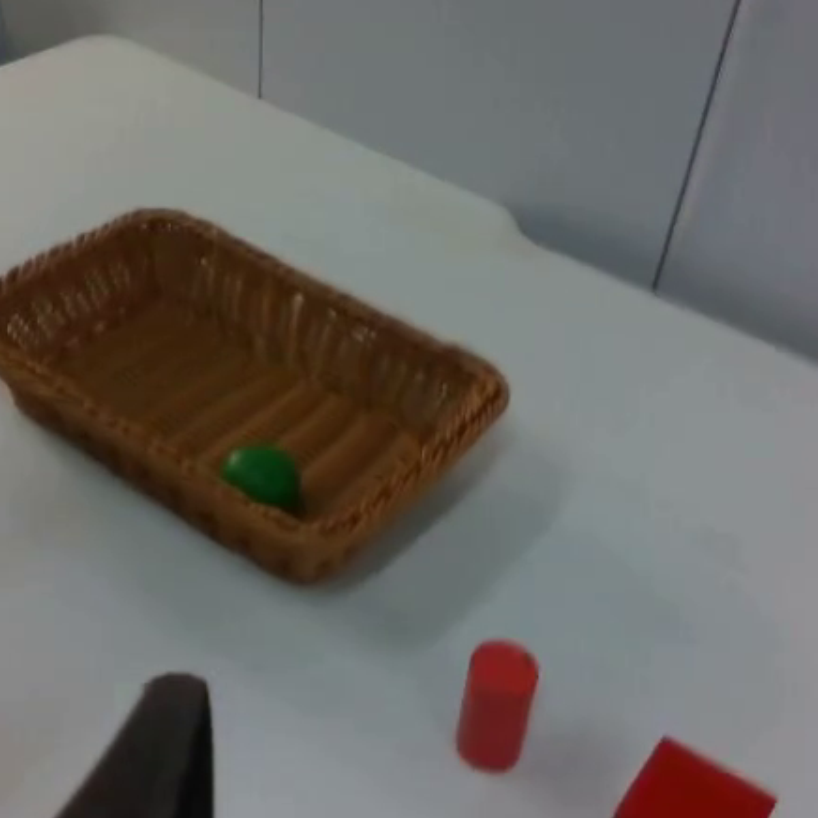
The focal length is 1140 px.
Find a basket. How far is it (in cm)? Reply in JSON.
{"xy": [115, 441], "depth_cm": 59.0}
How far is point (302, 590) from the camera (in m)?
0.591
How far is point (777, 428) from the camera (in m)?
0.693
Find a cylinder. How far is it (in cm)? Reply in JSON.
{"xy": [496, 704], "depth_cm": 47.8}
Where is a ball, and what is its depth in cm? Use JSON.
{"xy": [259, 475], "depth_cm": 58.3}
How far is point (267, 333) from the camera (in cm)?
72.5
